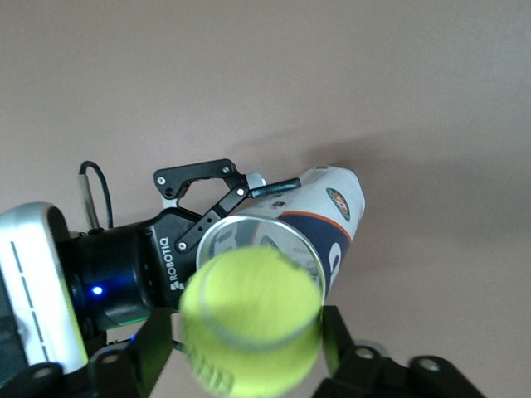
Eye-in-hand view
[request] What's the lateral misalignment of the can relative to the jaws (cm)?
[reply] right by 3.5cm
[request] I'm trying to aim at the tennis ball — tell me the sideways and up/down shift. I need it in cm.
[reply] right by 0.3cm / up by 1.6cm
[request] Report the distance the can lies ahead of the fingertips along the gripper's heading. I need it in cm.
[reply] roughly 2.3cm
